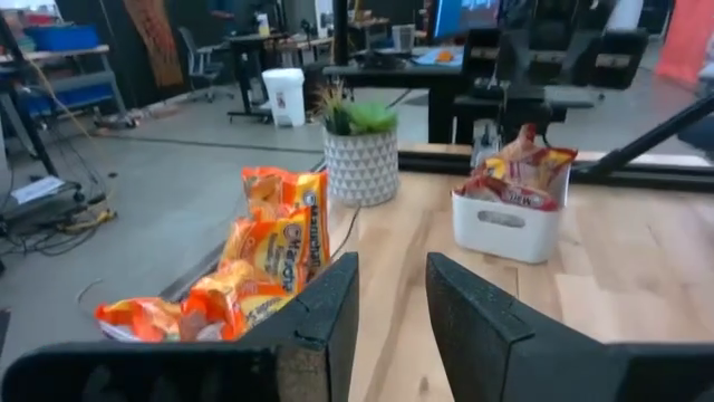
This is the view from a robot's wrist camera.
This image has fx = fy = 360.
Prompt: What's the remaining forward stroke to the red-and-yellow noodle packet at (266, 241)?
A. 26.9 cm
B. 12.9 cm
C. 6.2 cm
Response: A

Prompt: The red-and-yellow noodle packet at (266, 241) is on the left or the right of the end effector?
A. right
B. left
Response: B

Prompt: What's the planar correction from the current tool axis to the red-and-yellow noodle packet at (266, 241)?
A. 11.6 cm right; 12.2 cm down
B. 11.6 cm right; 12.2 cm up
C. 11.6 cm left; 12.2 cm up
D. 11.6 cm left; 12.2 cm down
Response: D

